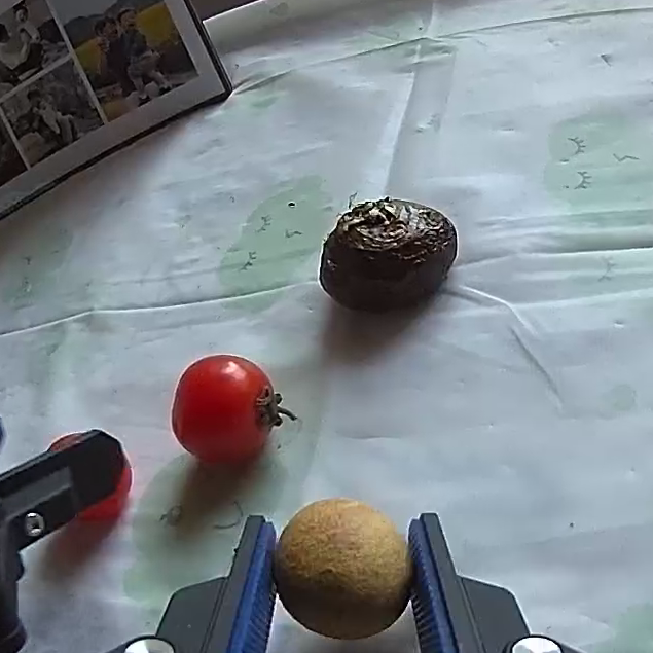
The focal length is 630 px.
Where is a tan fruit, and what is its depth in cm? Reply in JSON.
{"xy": [343, 567], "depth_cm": 10.7}
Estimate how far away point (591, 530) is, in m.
0.12
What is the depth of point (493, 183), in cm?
21.0
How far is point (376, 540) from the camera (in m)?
0.11
